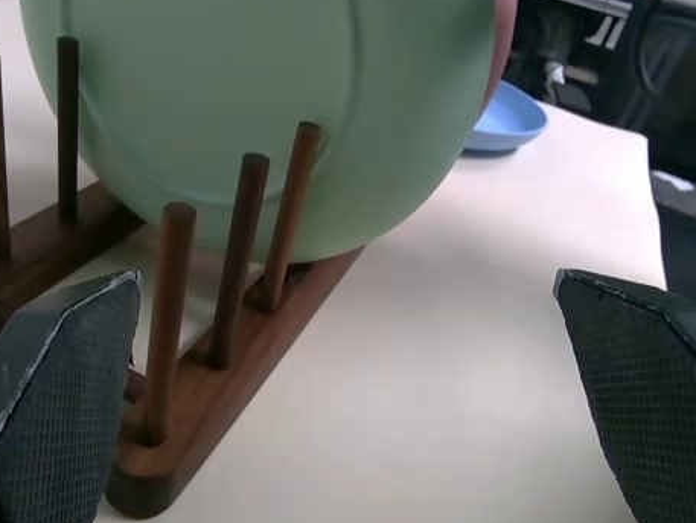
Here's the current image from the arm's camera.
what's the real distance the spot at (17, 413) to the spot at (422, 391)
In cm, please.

~21.0 centimetres

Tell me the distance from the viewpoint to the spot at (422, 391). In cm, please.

Maybe 25.6 centimetres.

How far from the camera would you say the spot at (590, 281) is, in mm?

Approximately 97 millimetres.

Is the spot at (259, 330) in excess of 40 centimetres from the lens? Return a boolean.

false

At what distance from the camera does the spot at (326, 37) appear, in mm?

Depth: 189 millimetres.

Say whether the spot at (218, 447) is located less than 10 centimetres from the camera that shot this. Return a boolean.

false

